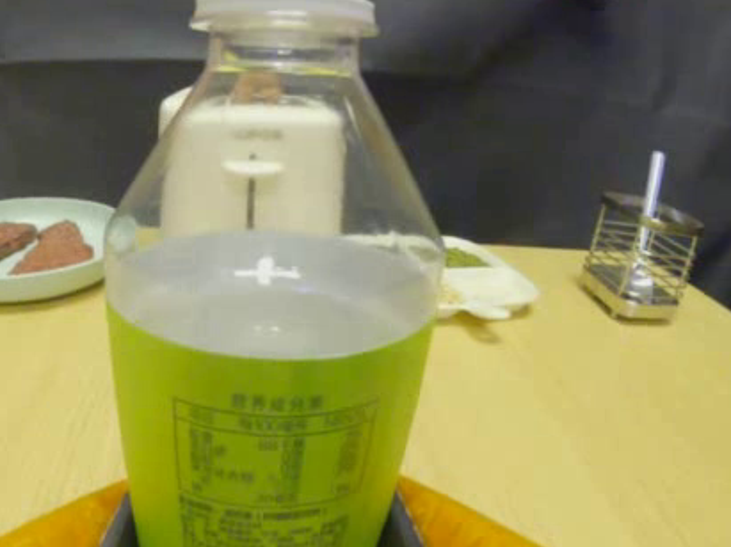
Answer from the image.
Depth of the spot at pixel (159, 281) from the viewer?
8.4 cm from the camera.
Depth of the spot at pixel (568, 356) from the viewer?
I'd say 39.7 cm.
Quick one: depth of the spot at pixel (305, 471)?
Approximately 8.9 cm.
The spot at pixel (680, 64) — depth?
Around 69.9 cm.
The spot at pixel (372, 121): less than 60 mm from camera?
nope
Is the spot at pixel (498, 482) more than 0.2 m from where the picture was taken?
yep
